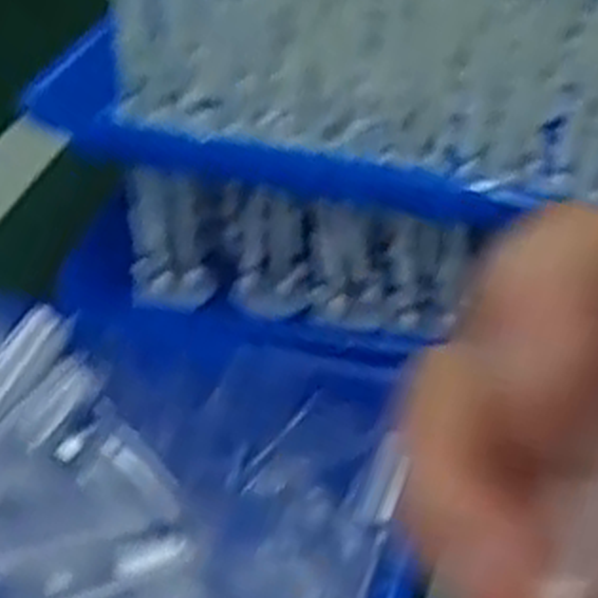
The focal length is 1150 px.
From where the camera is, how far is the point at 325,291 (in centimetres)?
54.0

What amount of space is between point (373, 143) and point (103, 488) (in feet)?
0.607

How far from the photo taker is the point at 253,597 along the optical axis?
374mm

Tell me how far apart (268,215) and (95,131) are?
0.299ft

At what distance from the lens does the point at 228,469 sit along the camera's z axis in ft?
1.430

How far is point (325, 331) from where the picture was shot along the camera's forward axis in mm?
515

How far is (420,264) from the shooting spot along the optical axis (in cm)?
53.8

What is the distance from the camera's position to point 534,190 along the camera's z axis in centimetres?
45.9

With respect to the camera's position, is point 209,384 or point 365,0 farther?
point 365,0

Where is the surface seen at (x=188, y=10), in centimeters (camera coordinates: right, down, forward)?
(-5.2, -13.6, 56.9)

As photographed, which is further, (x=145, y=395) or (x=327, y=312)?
(x=327, y=312)

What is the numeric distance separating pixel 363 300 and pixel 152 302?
9.8 centimetres

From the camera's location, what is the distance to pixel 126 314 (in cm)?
52.5

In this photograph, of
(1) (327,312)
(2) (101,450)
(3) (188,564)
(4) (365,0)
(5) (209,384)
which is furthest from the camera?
(4) (365,0)

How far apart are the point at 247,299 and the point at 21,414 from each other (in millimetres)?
150

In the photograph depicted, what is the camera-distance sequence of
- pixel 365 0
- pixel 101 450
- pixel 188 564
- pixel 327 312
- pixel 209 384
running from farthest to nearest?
pixel 365 0 > pixel 327 312 > pixel 209 384 > pixel 101 450 > pixel 188 564

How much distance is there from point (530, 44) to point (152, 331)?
24.0 cm

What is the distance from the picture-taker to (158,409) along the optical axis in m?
0.460

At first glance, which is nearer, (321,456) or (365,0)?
(321,456)

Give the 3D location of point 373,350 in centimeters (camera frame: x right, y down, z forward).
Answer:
(3.3, 2.3, 50.7)

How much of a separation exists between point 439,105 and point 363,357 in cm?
12.8

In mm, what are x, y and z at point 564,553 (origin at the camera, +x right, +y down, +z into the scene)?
(33, 32, 141)

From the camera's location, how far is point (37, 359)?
46.4 centimetres
